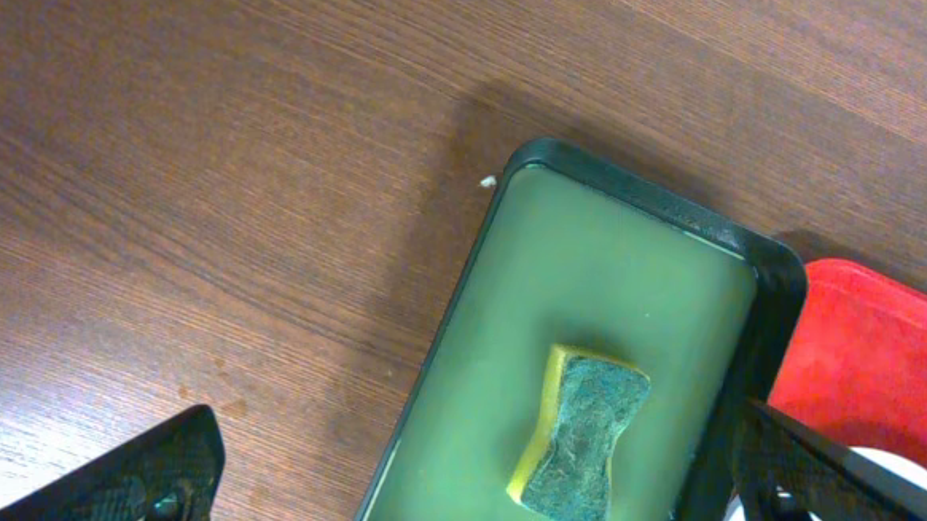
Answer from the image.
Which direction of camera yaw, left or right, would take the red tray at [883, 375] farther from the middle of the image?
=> left
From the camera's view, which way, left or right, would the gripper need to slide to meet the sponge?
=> right
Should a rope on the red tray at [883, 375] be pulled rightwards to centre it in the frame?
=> no
